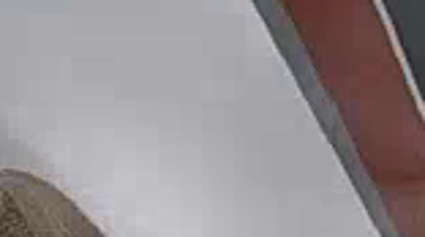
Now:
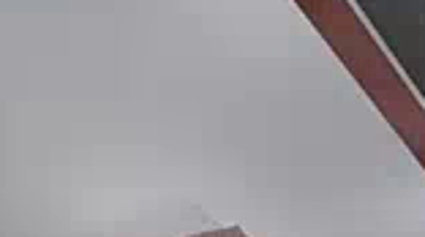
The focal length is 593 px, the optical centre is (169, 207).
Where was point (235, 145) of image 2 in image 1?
[163, 170]
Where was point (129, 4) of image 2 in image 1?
[85, 22]
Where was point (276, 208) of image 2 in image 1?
[191, 234]
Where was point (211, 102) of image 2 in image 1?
[148, 125]
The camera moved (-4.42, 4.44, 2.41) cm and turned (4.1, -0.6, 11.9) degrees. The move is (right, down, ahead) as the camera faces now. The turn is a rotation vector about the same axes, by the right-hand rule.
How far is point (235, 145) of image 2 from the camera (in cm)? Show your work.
Same point in image 1: (163, 170)
Lens distortion: small
Without the rotation = (163, 170) rotated by (-4.1, 0.6, -11.9) degrees = (166, 214)
Disparity in x = 166 - 235 = -69 px
Pixels from centre = 166 - 169 = -3 px
Depth = (focal length × move right - pixels from centre × move ahead) / disparity = (593 × (-4.42) - (-3) × 2.41) / (-69) = (-2621.06 - (-7.23)) / (-69) = -2613.83 / (-69) = 37.9 cm
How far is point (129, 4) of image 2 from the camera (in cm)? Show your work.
Same point in image 1: (85, 22)
Lens distortion: small
Without the rotation = (85, 22) rotated by (-4.1, 0.6, -11.9) degrees = (61, 88)
Disparity in y = 88 - 4 = 84 px
Pixels from centre = 88 - 207 = -119 px
Depth = (focal length × move down - pixels from centre × move ahead) / disparity = (593 × 4.44 - (-119) × 2.41) / 84 = (2632.92 - (-286.79)) / 84 = 2919.71 / 84 = 34.8 cm
